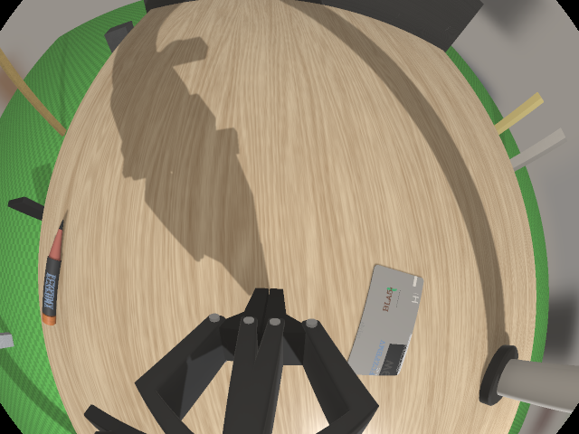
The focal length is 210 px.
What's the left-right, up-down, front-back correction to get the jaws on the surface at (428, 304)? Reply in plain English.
0.132 metres right, 0.030 metres down and 0.026 metres forward to reach the surface at (428, 304).

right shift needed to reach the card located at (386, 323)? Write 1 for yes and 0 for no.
1

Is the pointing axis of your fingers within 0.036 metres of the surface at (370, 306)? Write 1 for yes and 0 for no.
0

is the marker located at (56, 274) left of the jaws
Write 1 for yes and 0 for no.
1

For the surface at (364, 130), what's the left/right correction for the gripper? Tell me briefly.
About 0.082 metres right, I think.

